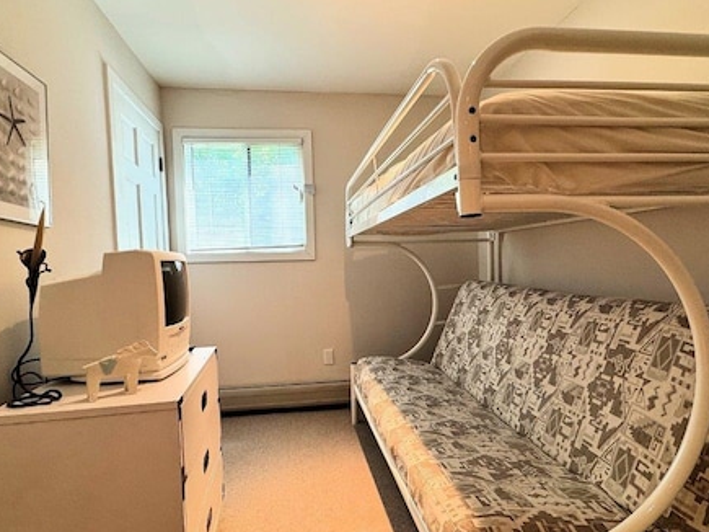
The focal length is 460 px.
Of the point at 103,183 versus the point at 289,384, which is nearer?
the point at 103,183

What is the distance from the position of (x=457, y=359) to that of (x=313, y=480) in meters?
0.96

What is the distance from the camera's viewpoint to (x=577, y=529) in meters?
1.00

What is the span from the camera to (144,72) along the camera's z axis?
2810mm

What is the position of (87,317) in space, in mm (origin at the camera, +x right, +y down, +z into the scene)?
(-793, 156, 1348)

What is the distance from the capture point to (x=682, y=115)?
1.04m

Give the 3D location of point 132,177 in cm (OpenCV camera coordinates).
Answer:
(-122, -48, 253)

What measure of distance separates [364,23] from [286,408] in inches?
96.9

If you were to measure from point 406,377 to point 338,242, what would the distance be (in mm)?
1271

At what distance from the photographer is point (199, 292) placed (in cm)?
317

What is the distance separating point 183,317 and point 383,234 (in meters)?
1.75

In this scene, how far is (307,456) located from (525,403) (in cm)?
128

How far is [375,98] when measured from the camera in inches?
132

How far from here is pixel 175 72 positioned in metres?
2.90

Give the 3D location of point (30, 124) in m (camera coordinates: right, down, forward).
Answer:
(-1.06, -0.45, 1.51)

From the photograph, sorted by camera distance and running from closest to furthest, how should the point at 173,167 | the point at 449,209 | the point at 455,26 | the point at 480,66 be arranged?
the point at 480,66
the point at 449,209
the point at 455,26
the point at 173,167

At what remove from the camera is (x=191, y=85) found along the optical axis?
3.12 m

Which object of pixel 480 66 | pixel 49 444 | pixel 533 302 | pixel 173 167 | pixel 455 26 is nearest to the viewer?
pixel 480 66

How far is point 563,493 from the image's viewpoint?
1.18 metres

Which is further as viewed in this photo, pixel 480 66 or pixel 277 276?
pixel 277 276

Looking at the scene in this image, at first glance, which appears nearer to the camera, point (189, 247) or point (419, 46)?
point (419, 46)

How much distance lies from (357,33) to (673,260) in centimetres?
204

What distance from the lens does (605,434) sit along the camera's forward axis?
1.29 m
